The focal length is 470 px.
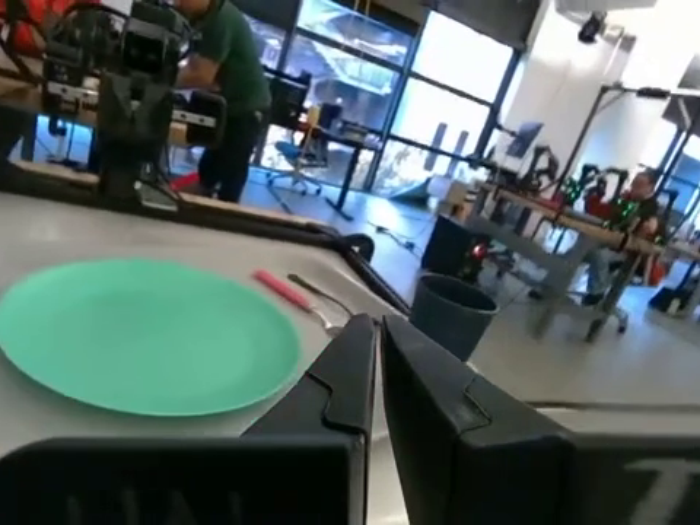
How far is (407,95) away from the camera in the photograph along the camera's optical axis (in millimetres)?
5152

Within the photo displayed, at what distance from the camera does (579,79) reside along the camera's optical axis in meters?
4.69

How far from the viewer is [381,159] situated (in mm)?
5282

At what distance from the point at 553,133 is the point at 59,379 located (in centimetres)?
507.2

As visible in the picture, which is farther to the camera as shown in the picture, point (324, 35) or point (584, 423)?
point (324, 35)

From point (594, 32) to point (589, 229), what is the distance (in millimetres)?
2648

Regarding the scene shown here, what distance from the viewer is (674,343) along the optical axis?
409.5 centimetres

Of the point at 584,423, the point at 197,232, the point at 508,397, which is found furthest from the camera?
the point at 584,423

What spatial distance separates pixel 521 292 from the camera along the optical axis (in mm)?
4085

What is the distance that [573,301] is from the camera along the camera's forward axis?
3507 mm

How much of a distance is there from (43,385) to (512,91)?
556.1cm

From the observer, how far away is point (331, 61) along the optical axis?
15.748 feet

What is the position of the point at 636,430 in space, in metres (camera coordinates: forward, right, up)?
(2.393, 1.436, -0.844)

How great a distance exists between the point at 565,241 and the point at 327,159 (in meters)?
2.39

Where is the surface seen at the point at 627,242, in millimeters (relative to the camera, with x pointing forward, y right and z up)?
(3234, 1884, 135)

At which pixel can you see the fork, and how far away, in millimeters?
(283,289), 583 millimeters

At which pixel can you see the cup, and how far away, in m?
(454, 314), 0.419 m

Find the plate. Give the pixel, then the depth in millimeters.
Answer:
[148, 336], 406 millimeters

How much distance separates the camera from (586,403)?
8.267 ft

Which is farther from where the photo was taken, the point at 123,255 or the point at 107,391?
the point at 123,255
